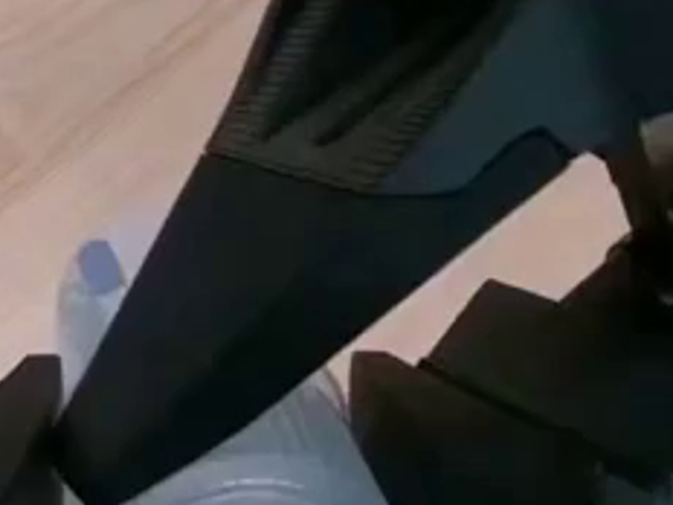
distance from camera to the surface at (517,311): 14.3cm.
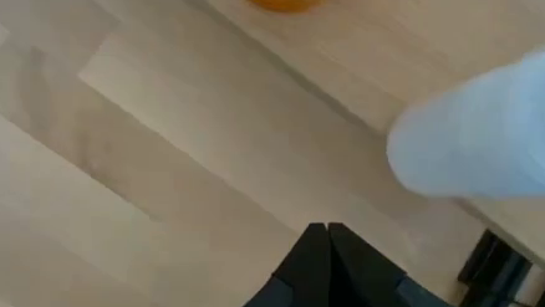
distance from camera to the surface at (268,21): 13.6cm.
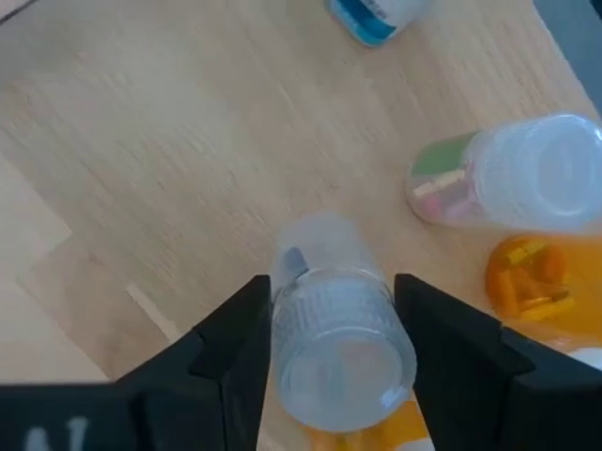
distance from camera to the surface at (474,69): 16.6cm.
